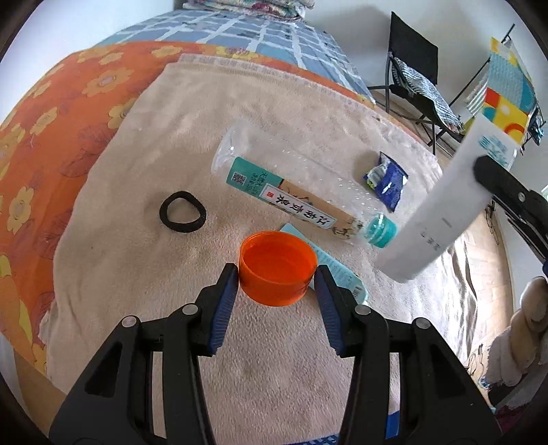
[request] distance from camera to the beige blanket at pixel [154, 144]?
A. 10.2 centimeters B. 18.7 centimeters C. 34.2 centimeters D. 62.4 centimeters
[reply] B. 18.7 centimeters
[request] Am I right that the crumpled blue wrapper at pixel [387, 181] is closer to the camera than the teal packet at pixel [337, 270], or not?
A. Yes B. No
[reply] B. No
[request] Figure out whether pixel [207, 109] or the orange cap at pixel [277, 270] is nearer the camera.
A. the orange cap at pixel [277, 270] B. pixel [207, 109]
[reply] A. the orange cap at pixel [277, 270]
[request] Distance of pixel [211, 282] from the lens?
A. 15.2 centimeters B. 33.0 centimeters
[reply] A. 15.2 centimeters
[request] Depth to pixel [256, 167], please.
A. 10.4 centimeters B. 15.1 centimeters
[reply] B. 15.1 centimeters
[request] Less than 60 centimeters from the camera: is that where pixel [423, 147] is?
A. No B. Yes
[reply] B. Yes
